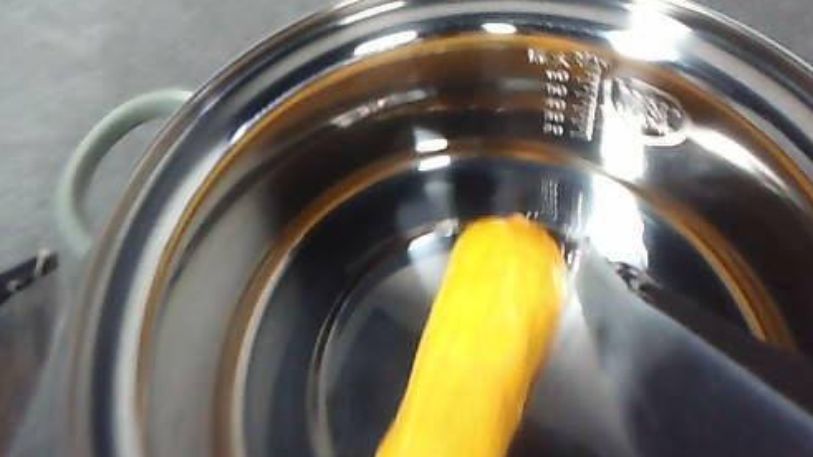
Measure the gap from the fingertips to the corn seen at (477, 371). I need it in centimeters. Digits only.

12.5

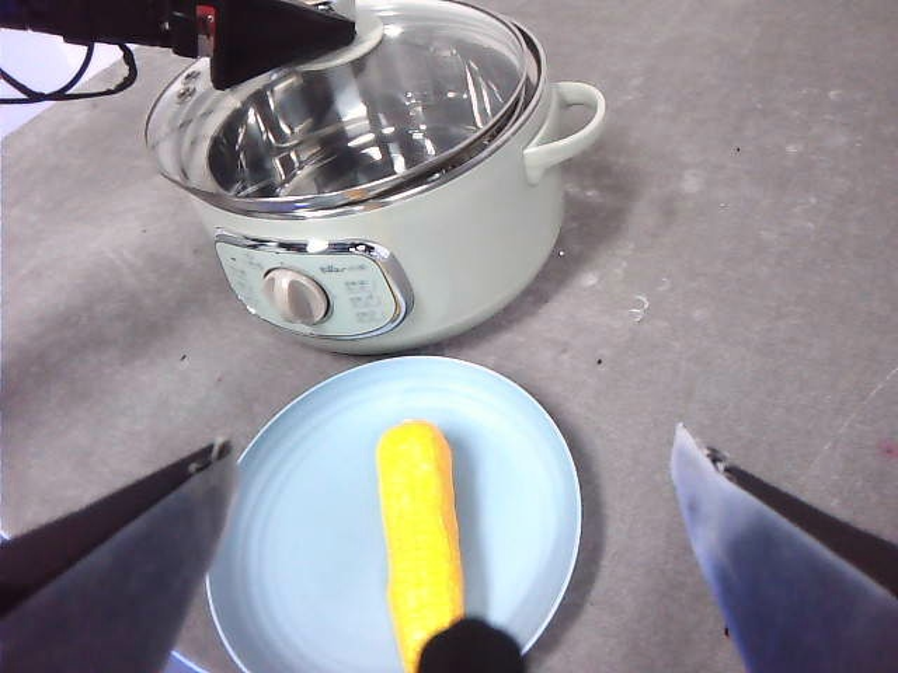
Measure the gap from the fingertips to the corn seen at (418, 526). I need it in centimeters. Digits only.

19.5

